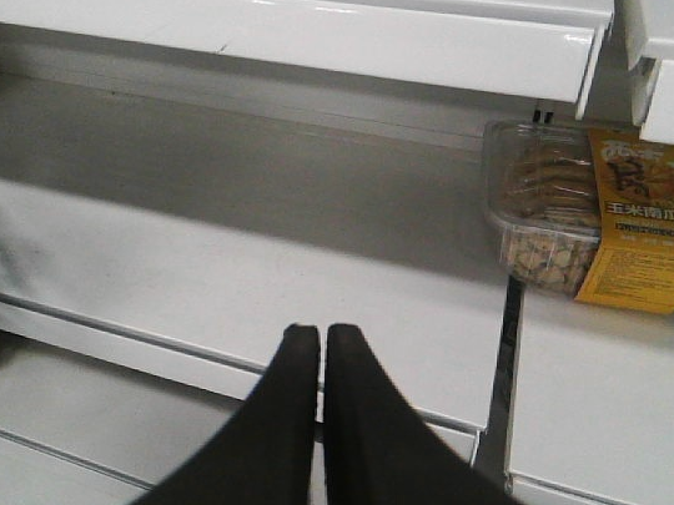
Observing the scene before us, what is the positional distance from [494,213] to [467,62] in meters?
0.242

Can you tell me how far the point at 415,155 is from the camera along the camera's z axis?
677mm

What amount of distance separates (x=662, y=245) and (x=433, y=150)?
290 mm

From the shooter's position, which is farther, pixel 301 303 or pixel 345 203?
pixel 345 203

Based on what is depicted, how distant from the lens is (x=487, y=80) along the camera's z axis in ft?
0.830

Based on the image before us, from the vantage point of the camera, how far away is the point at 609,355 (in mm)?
476

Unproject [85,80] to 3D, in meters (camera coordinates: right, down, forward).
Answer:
(-0.337, -0.231, 0.814)

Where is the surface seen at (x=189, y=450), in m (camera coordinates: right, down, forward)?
(-0.126, 0.169, 0.539)

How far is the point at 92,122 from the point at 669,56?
2.258 feet

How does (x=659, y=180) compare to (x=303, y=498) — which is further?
(x=659, y=180)

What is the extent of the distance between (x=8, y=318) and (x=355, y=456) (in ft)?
1.822

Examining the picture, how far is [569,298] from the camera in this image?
0.518 metres

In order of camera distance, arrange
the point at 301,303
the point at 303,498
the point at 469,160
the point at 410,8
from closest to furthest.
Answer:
the point at 303,498
the point at 410,8
the point at 301,303
the point at 469,160

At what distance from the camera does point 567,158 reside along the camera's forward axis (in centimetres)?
52.2

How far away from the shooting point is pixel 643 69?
0.228 meters

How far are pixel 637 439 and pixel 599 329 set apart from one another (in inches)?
3.66

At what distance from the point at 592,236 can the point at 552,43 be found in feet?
0.812

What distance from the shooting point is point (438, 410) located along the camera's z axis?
446 mm

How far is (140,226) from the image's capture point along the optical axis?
0.606 metres

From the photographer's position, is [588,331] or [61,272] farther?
[61,272]

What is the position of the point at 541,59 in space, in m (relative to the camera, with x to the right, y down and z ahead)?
(0.080, -0.076, 0.242)

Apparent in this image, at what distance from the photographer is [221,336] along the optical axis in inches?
19.78

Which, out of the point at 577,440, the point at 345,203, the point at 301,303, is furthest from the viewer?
the point at 345,203
